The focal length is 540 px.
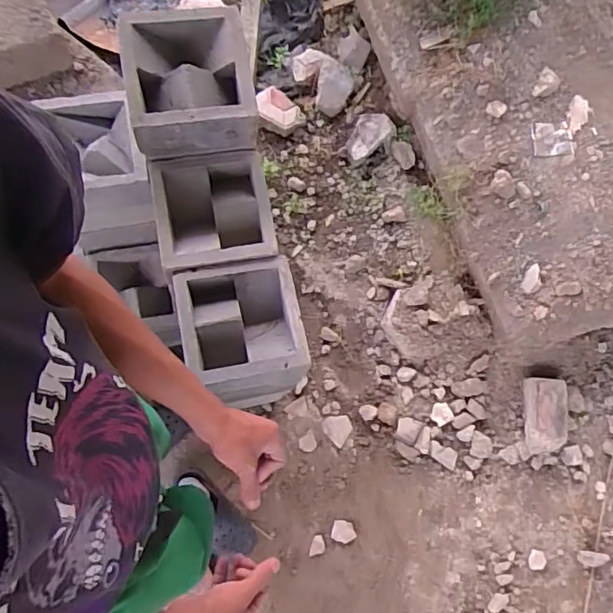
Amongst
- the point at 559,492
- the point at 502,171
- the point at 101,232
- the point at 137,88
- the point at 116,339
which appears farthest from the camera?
the point at 559,492

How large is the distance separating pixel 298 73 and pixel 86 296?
136.3 centimetres

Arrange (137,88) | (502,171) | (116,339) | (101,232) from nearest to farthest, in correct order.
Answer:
(116,339) → (137,88) → (101,232) → (502,171)

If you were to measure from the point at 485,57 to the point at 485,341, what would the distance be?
0.767 m

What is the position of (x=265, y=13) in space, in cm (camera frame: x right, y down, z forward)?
(-13.1, -94.5, 174.3)

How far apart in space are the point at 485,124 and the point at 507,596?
125.8 cm

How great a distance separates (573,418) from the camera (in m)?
1.573

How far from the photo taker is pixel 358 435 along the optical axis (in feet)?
5.056

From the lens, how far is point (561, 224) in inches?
55.67

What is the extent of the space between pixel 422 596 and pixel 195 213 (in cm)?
117.2

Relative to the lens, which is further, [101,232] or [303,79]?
[303,79]

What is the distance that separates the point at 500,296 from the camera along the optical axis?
146.1cm

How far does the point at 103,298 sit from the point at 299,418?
1.089m

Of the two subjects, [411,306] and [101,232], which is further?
[411,306]

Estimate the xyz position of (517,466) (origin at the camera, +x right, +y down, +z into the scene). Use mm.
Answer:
(600, 455, 1546)

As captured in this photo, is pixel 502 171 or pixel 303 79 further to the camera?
pixel 303 79

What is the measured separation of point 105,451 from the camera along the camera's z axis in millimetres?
412

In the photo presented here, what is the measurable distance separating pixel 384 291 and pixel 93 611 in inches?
50.76

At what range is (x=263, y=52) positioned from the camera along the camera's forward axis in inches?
66.87

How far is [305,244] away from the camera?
1.644 m

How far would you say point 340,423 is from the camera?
1.546 meters

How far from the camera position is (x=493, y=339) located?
5.096 feet

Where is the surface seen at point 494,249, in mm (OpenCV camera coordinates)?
(502, -153, 1448)
